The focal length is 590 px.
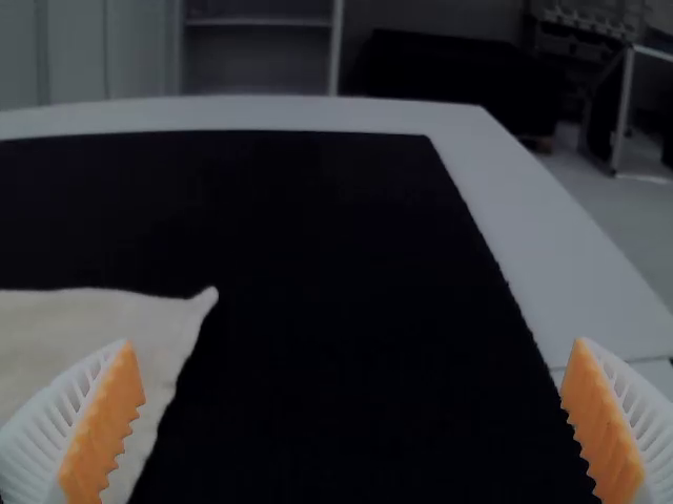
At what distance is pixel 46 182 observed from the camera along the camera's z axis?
26.21 inches

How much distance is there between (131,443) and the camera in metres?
0.32

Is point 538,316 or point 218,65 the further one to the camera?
point 218,65

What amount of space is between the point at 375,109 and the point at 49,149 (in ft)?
1.90

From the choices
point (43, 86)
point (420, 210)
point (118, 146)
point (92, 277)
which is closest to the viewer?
point (92, 277)

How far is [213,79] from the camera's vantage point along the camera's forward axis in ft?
12.40

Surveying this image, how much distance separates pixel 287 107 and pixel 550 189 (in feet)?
1.61

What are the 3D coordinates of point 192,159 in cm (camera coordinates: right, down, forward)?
(-20.1, -13.8, 74.2)

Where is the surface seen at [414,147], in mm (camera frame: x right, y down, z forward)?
(102, -167, 828)

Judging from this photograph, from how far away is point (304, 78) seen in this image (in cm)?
381.7

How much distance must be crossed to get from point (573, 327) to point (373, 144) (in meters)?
0.45

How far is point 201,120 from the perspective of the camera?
0.92 m

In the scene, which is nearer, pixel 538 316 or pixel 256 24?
pixel 538 316

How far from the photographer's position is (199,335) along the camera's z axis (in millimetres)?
428

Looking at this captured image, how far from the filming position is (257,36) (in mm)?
3638

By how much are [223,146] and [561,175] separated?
2.45 m

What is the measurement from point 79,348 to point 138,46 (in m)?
3.37

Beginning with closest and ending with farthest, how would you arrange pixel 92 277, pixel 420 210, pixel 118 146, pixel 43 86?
pixel 92 277 → pixel 420 210 → pixel 118 146 → pixel 43 86

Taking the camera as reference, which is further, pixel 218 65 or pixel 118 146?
pixel 218 65

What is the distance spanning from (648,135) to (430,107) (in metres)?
3.55

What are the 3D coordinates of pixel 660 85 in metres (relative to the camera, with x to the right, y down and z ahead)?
(1.955, -1.097, 2.909)

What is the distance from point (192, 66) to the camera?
372.0cm

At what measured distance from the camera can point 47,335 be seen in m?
0.40
